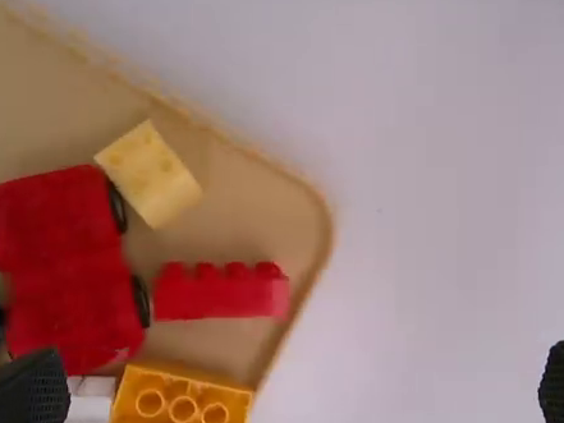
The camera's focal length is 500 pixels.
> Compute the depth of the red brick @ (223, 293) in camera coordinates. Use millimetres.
243 millimetres
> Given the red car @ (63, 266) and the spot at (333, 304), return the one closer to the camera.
the red car @ (63, 266)
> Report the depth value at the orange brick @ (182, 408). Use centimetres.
25.1 centimetres
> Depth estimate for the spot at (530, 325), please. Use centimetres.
30.9 centimetres
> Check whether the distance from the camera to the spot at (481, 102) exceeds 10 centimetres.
yes
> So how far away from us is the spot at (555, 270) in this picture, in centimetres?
31.3 centimetres
